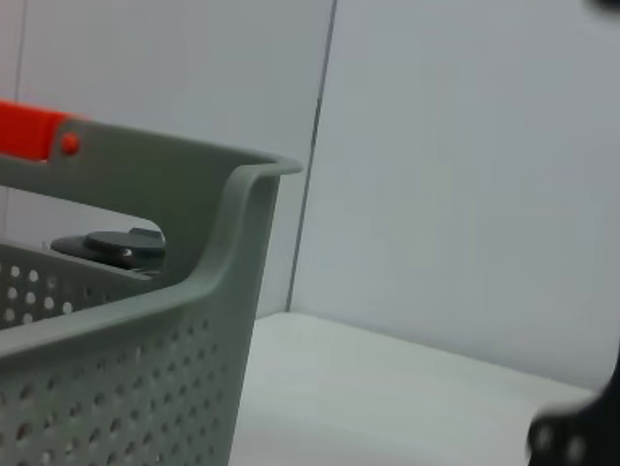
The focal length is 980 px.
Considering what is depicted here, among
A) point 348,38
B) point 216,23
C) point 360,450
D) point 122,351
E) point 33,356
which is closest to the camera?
point 33,356

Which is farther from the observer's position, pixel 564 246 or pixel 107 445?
pixel 564 246

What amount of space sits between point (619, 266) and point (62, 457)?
2.164ft

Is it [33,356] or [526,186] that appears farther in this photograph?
[526,186]

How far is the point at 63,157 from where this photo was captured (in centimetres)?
43.5

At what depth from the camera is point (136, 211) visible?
0.42m

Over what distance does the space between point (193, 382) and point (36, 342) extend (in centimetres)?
10.6

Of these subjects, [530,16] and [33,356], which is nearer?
[33,356]

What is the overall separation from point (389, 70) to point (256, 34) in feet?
0.48

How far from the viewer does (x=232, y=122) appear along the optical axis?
787mm

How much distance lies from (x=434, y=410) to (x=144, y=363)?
0.45m

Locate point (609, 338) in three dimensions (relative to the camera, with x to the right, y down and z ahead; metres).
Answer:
(0.254, 0.090, 0.840)

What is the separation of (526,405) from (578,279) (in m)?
0.14

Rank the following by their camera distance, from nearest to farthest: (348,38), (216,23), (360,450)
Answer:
1. (360,450)
2. (216,23)
3. (348,38)

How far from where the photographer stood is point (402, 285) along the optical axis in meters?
0.90

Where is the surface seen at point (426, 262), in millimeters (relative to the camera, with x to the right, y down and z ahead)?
(106, 27, 892)

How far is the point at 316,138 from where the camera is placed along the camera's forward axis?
3.018 feet

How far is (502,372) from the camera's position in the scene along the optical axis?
832 millimetres

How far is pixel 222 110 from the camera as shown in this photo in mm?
771

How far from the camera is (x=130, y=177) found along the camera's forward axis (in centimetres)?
42.0

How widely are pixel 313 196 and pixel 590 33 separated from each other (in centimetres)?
28.3

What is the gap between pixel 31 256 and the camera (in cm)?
44.4

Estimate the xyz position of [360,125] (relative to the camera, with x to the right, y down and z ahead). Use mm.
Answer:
(46, -99, 903)
